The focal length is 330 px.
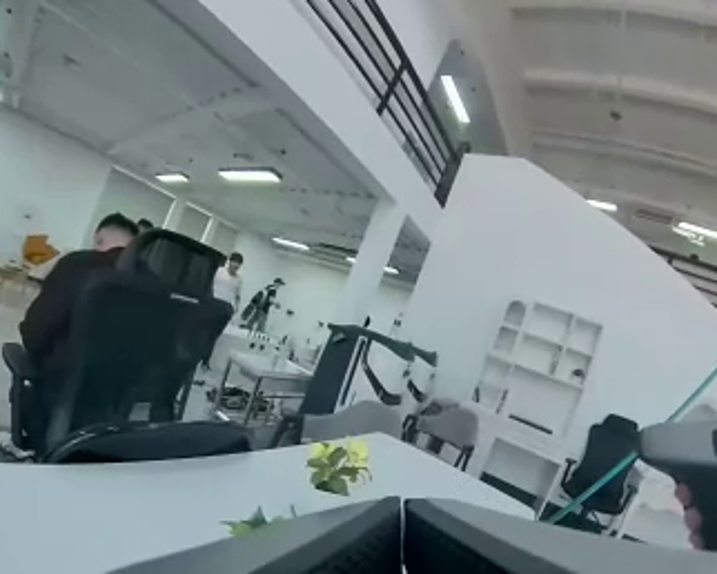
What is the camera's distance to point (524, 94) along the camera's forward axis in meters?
5.097

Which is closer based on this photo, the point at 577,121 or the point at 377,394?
the point at 377,394

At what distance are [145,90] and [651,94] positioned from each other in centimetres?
639.1

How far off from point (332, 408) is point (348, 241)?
3155mm

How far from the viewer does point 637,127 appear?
4.382 m

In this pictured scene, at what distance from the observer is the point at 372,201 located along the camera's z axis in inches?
156.02

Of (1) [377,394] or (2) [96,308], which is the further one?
(1) [377,394]

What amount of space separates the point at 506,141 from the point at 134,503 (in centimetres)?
620.0

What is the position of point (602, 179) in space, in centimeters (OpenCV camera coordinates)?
(495.2, -241.4, 590.7)

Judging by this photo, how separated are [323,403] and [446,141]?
3.404 m

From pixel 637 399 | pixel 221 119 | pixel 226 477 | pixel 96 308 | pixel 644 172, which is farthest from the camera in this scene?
pixel 644 172

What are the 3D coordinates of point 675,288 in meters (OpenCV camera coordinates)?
(2.937, -0.096, 2.377)

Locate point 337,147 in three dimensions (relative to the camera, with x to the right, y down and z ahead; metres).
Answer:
(-0.177, -1.112, 2.646)

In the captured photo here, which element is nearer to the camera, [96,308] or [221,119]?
[96,308]

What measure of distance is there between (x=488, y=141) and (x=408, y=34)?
123.89 inches

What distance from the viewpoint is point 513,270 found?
316.6 centimetres

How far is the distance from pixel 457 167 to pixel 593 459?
11.841 ft

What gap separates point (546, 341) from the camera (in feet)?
9.049

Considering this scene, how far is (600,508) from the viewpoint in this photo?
181.1 centimetres

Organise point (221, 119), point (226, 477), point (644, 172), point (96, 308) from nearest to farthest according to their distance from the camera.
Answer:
1. point (226, 477)
2. point (96, 308)
3. point (221, 119)
4. point (644, 172)

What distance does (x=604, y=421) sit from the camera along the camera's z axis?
234.6 centimetres

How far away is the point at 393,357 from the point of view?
2.438 meters

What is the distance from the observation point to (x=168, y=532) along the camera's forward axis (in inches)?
13.33
